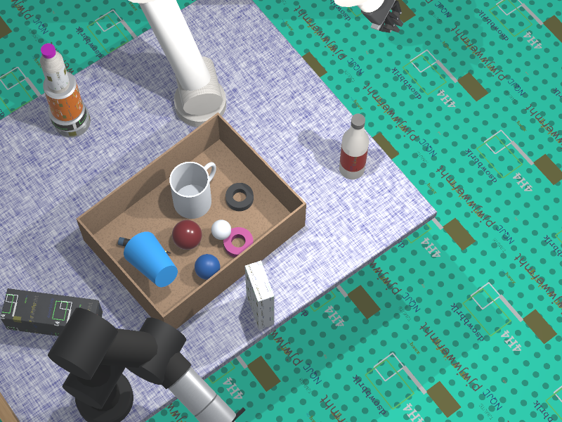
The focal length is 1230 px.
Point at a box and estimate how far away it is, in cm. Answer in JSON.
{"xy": [259, 295], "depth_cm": 252.9}
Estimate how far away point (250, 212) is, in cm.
279.5
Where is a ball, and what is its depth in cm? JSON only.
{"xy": [206, 266], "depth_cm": 268.0}
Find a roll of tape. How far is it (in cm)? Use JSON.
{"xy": [234, 235], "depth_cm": 275.2}
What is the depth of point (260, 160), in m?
2.729
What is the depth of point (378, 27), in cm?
274.0
